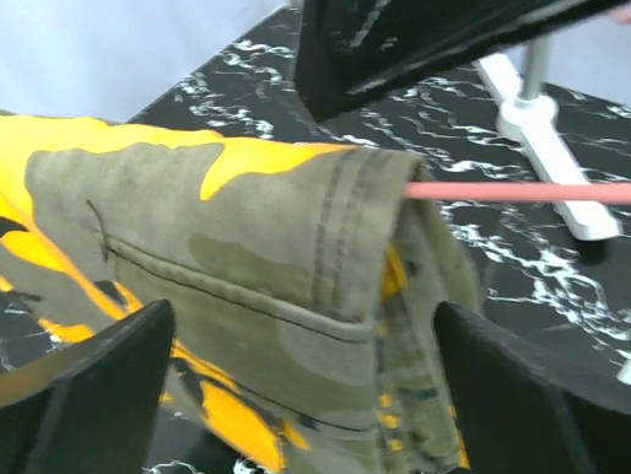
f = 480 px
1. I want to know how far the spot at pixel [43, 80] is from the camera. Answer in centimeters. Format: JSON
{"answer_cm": 62.0}
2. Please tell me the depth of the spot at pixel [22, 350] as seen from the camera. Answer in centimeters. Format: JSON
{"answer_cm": 51.2}
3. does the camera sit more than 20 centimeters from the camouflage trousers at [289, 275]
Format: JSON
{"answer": false}
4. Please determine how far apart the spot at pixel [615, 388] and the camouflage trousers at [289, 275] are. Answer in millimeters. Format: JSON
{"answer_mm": 81}
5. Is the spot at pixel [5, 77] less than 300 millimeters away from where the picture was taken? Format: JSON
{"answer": false}
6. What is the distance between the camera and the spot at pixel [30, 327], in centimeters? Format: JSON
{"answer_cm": 52.8}
